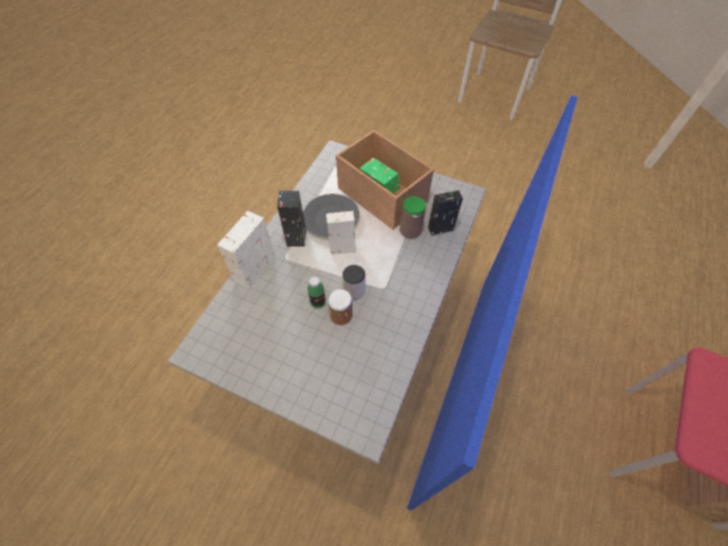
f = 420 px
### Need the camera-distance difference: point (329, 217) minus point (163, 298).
-2.5 ft

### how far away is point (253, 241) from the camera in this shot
4.3 ft

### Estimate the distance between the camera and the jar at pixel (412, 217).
4.7 ft

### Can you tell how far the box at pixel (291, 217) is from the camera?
4.5 ft

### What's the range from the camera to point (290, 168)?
8.6 ft

